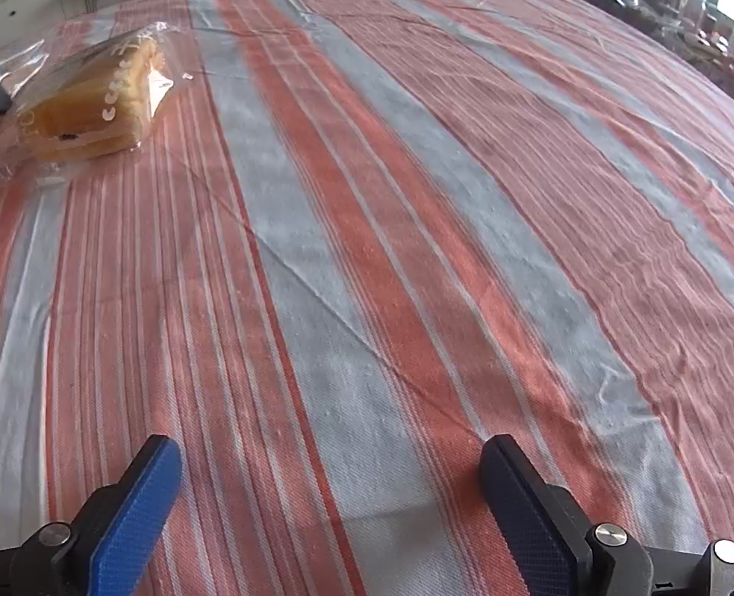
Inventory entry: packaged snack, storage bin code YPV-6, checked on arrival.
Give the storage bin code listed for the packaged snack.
YPV-6

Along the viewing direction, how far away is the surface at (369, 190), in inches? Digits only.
7.2

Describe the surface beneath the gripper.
It is covered with a red, pink and grey-blue striped cloth.

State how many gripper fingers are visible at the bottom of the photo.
Two gripper fingers are visible.

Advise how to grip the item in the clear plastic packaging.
Gently, without squashing it

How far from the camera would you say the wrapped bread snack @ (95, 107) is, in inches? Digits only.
6.5

